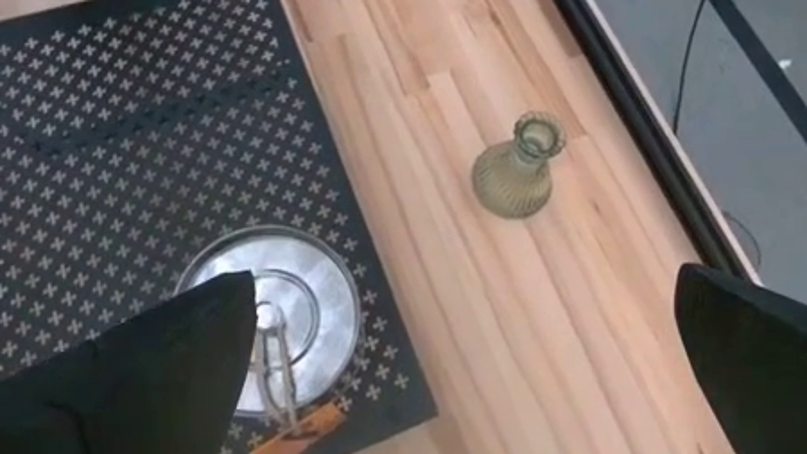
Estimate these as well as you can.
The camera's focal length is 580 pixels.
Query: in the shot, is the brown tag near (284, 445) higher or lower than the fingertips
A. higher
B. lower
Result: B.
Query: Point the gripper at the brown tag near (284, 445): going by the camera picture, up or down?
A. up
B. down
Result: B.
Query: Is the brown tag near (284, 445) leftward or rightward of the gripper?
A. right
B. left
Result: B.
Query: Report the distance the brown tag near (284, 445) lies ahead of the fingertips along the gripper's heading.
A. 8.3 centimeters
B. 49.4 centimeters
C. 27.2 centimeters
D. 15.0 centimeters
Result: A.
